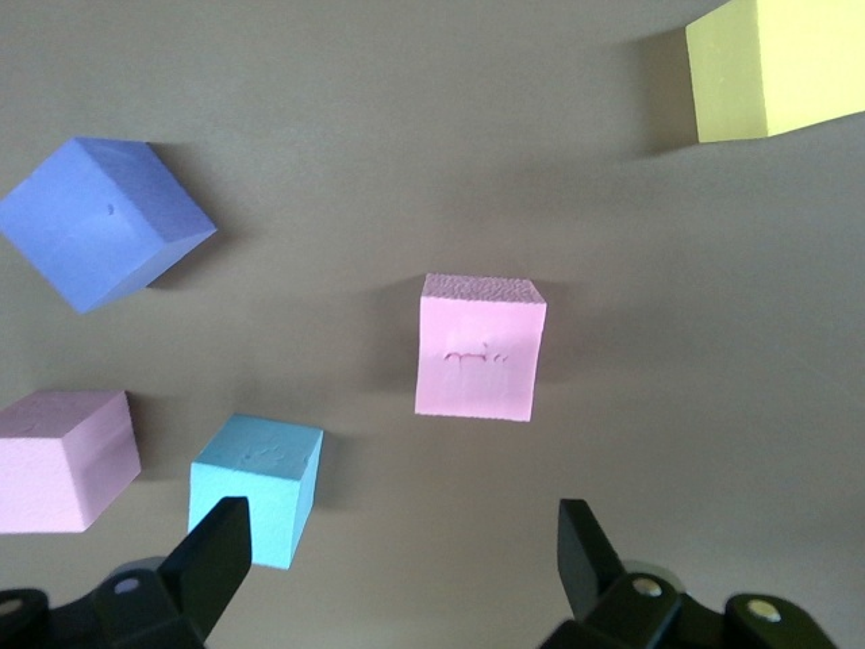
With y pointing up, when moving the mouse from the pink block at pixel (68, 442) to the small pink matte foam cube at pixel (481, 323), is the vertical offset negative or positive?
(A) positive
(B) negative
A
From the camera's view, which side of the pink block at pixel (68, 442) should you push, left or right, to slide it away from the yellow block at pixel (776, 64)?
(A) left
(B) right
B
Sweeping the purple block at pixel (103, 219) away from the small pink matte foam cube at pixel (481, 323) means moving it which way in the image, left or right?
(A) right
(B) left
B
Would the purple block at pixel (103, 219) be in the half of this photo touching the neighbouring image if the neighbour went on the left?
(A) no
(B) yes
B
If your eyes travel down the frame, which of the purple block at pixel (103, 219) or the pink block at pixel (68, 442) is the final one they meet?
(A) the pink block
(B) the purple block
A
A pointer held at the yellow block at pixel (776, 64) should indicate the pink block at pixel (68, 442). Which way in the image does it aim horizontally, right or left?
(A) right
(B) left
B
